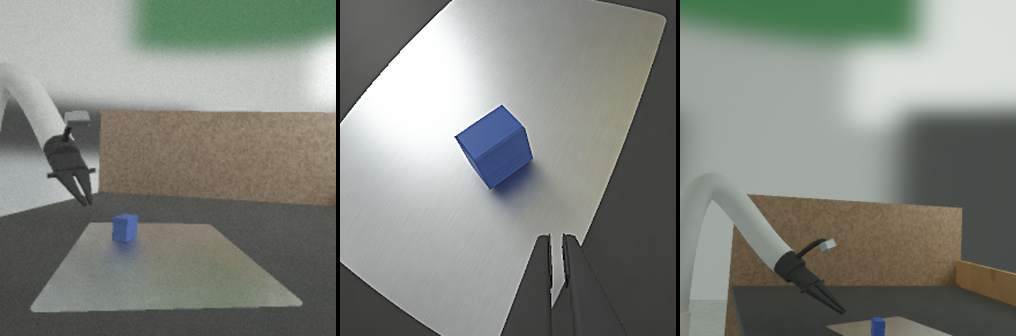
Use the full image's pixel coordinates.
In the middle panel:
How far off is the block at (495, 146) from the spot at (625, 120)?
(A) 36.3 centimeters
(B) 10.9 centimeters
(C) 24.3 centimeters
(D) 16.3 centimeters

B

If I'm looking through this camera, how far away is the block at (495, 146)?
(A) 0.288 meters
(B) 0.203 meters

B

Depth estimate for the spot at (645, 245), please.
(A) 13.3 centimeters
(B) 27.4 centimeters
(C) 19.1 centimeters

C

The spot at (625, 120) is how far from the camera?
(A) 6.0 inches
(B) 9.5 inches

B

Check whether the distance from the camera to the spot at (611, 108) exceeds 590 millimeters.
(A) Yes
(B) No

B

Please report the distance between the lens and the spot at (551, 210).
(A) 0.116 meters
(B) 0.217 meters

B

